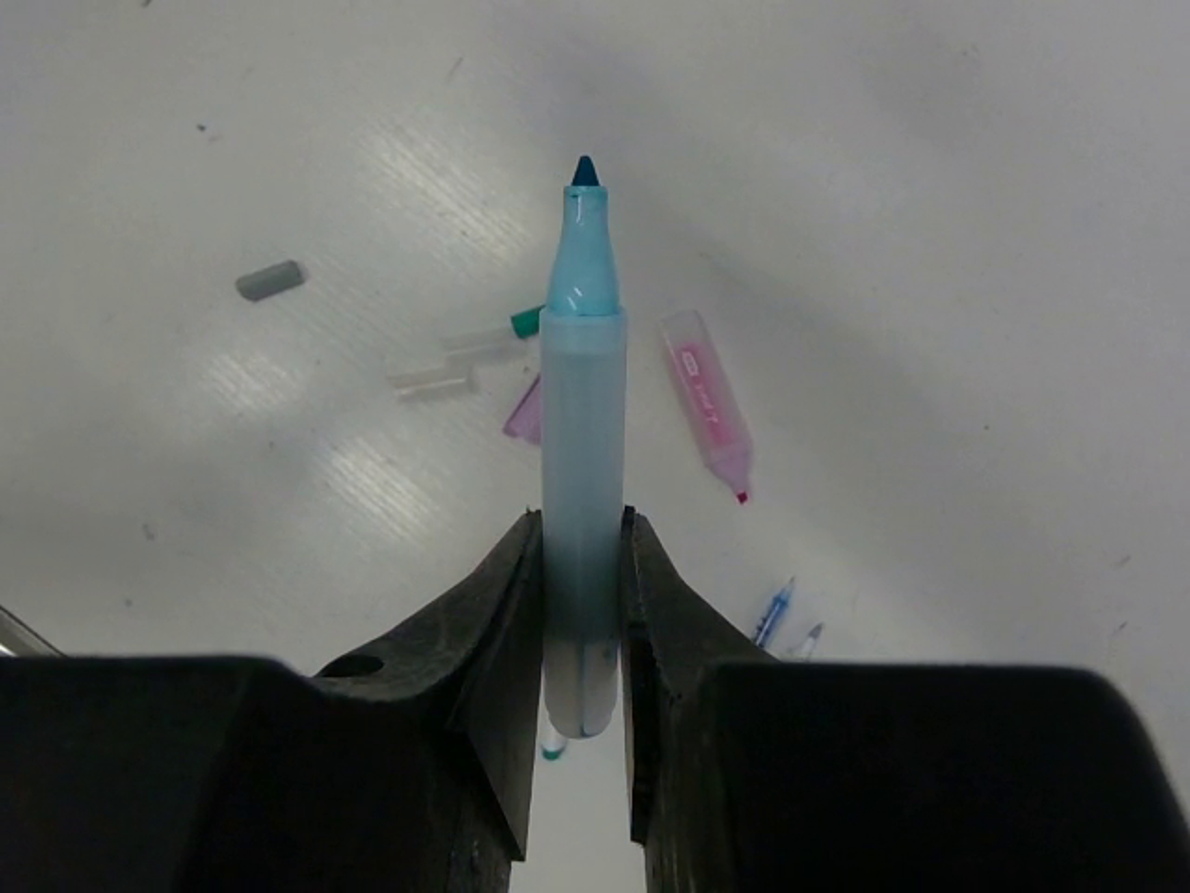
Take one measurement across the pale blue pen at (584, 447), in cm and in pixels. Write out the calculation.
Actual span ≈ 1.4 cm
Edges: (542, 447), (623, 447)
Span in pixels = 623 − 542 = 81 px
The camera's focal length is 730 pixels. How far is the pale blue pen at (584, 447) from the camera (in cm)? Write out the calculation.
Distance from the camera = focal length × actual span / span in pixels = 730 × 1.4 / 81 = 12.6 cm
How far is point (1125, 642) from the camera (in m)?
0.386
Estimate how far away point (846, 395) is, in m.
0.384
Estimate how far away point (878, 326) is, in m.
0.382
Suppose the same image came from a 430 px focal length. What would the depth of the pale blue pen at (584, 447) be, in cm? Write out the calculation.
Distance from the camera = focal length × actual span / span in pixels = 430 × 1.4 / 81 = 7.4 cm
